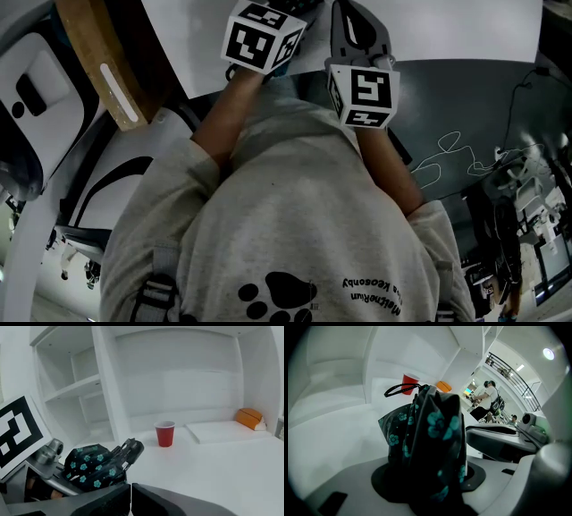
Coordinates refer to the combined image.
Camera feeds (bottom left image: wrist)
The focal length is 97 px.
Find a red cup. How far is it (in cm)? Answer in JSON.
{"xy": [165, 432], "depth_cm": 30.8}
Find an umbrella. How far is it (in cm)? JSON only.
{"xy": [93, 465], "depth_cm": 10.3}
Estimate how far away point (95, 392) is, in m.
0.512
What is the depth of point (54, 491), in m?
0.084
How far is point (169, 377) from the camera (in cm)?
43.1
